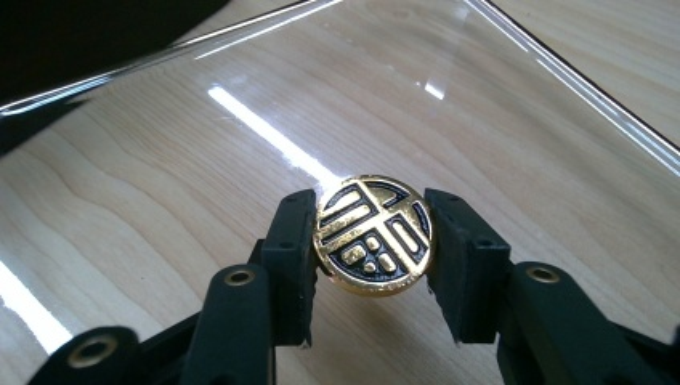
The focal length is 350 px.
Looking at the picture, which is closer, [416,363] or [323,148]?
[416,363]

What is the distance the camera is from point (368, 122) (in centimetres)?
17.0

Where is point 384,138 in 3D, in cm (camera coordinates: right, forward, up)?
(2.2, 16.5, 2.6)

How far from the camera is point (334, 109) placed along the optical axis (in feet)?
0.571

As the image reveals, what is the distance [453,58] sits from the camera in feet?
0.629

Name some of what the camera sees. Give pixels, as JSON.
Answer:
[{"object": "clear lid", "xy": [481, 103]}]

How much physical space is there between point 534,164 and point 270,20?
0.166 metres

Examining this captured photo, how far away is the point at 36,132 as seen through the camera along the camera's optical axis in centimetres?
16.5

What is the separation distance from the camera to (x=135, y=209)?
0.484 ft

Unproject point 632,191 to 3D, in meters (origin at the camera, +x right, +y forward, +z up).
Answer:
(0.129, 0.152, 0.001)

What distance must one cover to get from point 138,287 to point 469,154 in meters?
0.150

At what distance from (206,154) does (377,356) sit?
0.371 feet

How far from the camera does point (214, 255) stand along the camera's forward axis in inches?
5.43

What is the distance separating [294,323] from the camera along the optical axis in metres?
0.074

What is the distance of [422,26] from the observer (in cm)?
20.5

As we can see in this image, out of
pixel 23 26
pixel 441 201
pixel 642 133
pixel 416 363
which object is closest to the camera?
pixel 441 201

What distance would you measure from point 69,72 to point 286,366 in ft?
0.543
